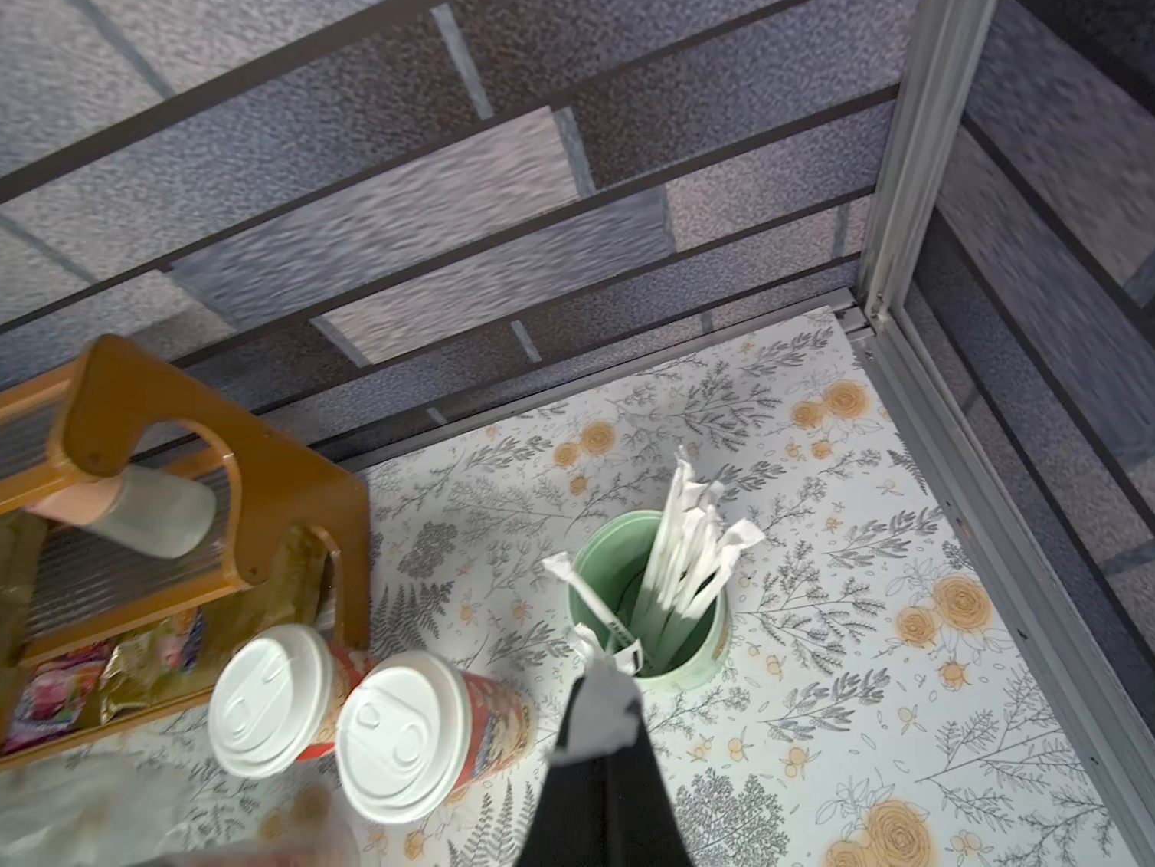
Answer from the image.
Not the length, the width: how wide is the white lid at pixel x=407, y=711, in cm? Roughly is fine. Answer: 9 centimeters.
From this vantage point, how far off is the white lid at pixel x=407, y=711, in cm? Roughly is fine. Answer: 32 centimeters.
